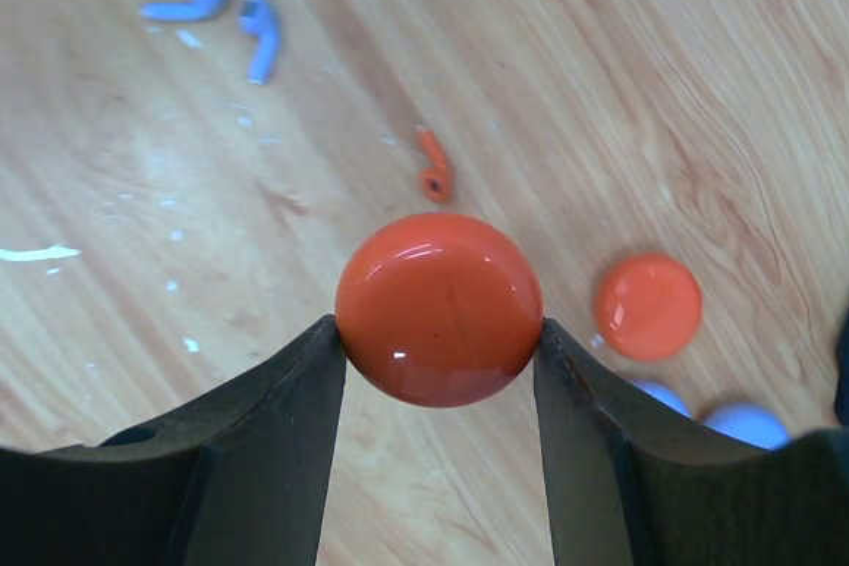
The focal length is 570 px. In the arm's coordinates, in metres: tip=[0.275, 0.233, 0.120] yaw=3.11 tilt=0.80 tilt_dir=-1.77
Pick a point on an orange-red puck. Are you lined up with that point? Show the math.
Orange-red puck: at (647, 305)
Spot straight below the gripper: (440, 332)
Offset right in the picture ≈ 0.102 m
Offset up in the picture ≈ -0.010 m, ignoring height (the point only appears above the landing spot because of the viewpoint)
Picture right, in the arm's axes = (cos(yaw), sin(yaw)) = (cos(3.11), sin(3.11)) = (-1.000, 0.032)
Picture up, in the arm's axes = (-sin(yaw), cos(yaw)) = (-0.032, -1.000)
Move = offset right * picture right + offset up * picture up = 0.102 * (-1.000, 0.032) + (-0.010) * (-0.032, -1.000) = (-0.102, 0.013) m
Goal = tip + move = (0.275, 0.233) + (-0.102, 0.013) = (0.173, 0.246) m
Length of the move = sqrt((-0.102)^2 + 0.013^2) = 0.103 m
Lined up (within 0.02 m)? 0.103 >= 0.02, so no
